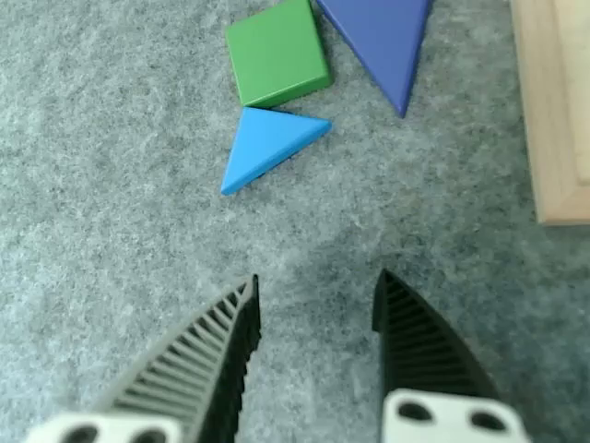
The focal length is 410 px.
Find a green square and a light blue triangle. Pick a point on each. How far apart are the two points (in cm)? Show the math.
Green square: pixel (278, 52), depth ≈ 15.1 cm
Light blue triangle: pixel (265, 144), depth ≈ 14.8 cm
Offset across the image ≈ 3.4 cm
Depth offset = 15.1 - 14.8 = 0.3 cm
Distance = √(offset across the image² + depth offset²) = √(3.4² + 0.3²) = 3.4 cm
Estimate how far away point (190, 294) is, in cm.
15.4
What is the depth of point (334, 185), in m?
0.148
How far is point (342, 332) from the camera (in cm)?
13.9
